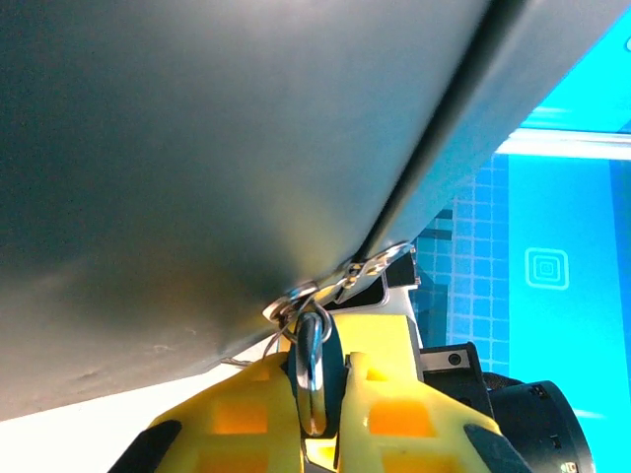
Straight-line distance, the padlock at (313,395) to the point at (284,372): 11 mm.
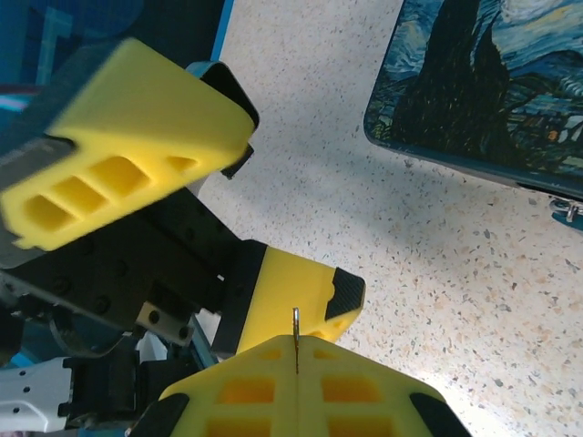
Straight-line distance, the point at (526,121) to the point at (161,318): 161 mm.
